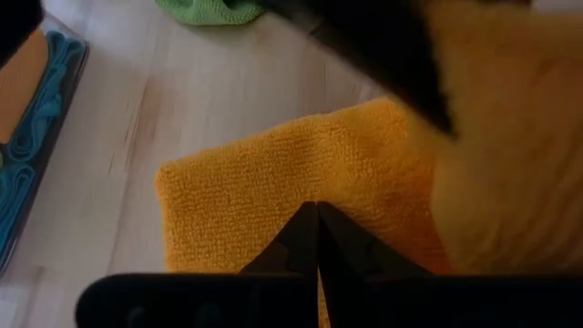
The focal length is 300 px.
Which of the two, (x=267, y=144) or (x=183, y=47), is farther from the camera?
(x=183, y=47)

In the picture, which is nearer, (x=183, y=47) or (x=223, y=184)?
(x=223, y=184)

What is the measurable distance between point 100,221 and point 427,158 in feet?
0.663

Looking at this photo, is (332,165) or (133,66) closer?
(332,165)

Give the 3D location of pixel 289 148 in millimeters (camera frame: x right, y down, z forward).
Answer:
(-2, -8, 126)

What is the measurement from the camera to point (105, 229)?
19.1 centimetres

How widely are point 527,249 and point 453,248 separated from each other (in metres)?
0.020

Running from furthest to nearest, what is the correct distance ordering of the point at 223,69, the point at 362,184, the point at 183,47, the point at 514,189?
1. the point at 183,47
2. the point at 223,69
3. the point at 362,184
4. the point at 514,189

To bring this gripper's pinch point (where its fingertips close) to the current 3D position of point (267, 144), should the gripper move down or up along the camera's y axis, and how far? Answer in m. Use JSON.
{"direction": "up", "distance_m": 0.029}

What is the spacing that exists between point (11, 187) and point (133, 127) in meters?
0.117

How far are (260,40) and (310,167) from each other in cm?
10.1

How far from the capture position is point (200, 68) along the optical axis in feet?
0.650

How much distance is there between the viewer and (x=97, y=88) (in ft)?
0.825

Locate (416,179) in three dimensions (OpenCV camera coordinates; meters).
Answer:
(0.046, 0.005, 0.109)

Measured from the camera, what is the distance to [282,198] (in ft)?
0.403

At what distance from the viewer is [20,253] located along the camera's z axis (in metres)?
0.223

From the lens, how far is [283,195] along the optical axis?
0.123 m

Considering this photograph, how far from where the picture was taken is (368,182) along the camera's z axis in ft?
0.371

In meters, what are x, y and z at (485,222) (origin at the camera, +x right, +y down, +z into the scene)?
(0.059, 0.017, 0.089)

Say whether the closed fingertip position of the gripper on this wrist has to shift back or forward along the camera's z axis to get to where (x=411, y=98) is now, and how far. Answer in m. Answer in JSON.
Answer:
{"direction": "back", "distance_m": 0.037}

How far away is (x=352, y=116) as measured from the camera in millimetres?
123

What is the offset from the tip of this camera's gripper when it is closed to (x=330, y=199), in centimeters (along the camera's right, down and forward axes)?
(0.4, -0.6, 0.8)

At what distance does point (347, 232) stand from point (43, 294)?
0.755 ft

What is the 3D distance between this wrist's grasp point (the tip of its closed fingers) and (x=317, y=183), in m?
0.017

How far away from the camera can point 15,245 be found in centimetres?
23.0

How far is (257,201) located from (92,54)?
0.853 ft

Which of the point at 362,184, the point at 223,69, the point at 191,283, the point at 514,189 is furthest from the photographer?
the point at 223,69
